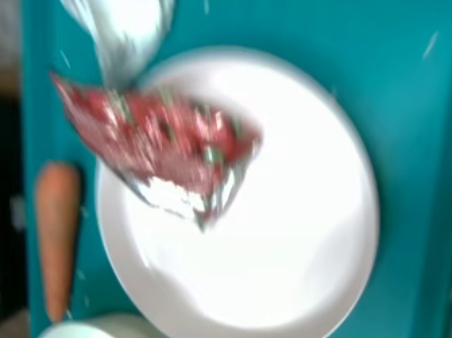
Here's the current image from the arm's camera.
Suppose I rotate this shot 90° clockwise to make it portrait. Will the orange carrot sit higher or lower in the frame than the red shiny wrapper?
(A) higher
(B) lower
Answer: (A) higher
Suppose the red shiny wrapper gets towed away from the orange carrot. Which side of the red shiny wrapper is at the front, left or right?
(A) left
(B) right
Answer: (B) right
